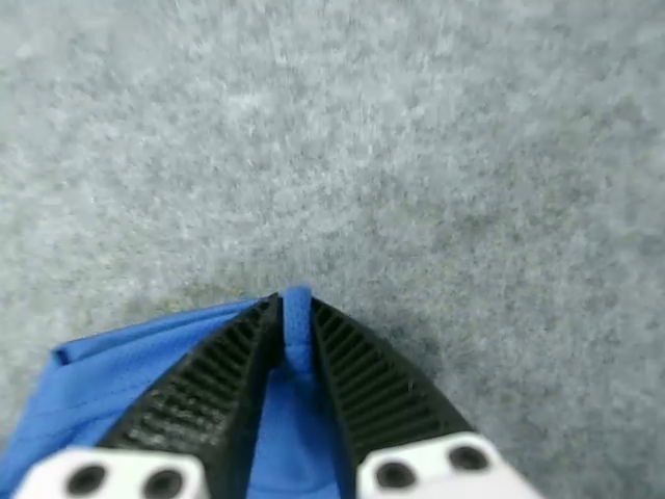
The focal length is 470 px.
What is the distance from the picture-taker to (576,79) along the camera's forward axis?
0.148 metres

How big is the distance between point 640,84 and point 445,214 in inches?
2.83

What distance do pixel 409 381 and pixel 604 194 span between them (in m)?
0.093

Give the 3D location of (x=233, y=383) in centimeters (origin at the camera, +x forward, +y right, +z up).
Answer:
(9.6, -1.9, -2.8)

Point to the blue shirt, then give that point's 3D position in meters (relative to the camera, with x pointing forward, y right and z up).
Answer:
(125, 373), at (0.131, -0.056, -0.036)

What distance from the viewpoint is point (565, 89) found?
0.487 ft

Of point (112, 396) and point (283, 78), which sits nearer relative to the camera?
point (112, 396)

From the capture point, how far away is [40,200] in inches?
6.64

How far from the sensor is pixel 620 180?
0.472 ft

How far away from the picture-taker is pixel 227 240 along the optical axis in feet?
0.517

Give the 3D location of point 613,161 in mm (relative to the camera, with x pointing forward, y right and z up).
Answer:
(145, 87, 25)

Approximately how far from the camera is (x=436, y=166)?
151 millimetres

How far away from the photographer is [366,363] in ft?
0.340

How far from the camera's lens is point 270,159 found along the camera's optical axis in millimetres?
159

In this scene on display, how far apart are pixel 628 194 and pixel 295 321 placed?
0.107m

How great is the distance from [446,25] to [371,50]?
0.083ft

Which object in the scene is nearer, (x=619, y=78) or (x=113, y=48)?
(x=619, y=78)

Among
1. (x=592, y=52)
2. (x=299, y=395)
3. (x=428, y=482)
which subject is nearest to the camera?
(x=428, y=482)
